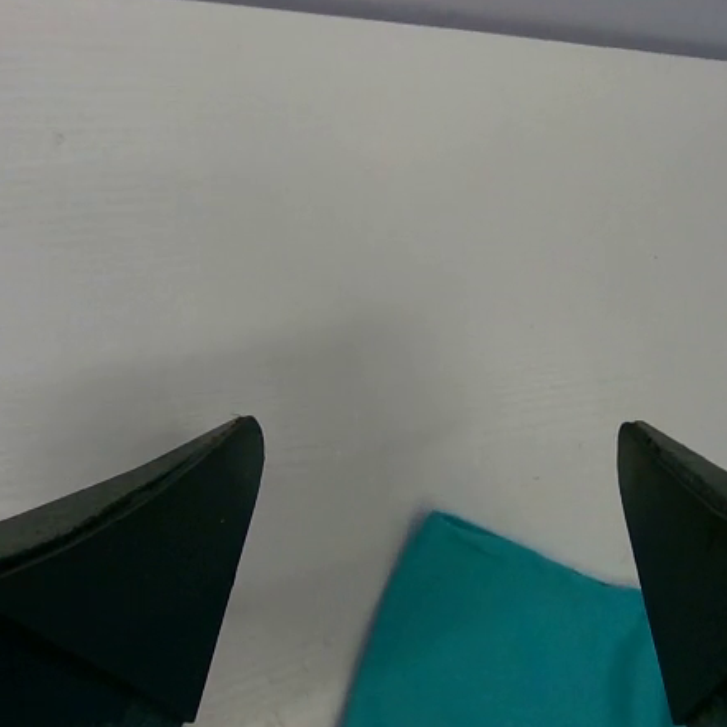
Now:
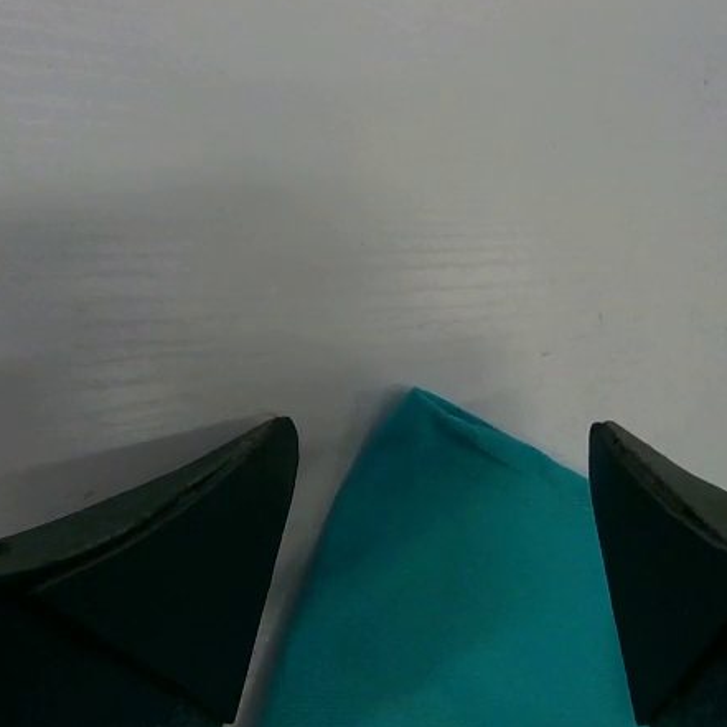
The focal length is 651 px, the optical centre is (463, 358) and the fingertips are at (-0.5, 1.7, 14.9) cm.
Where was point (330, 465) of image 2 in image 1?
[371, 580]
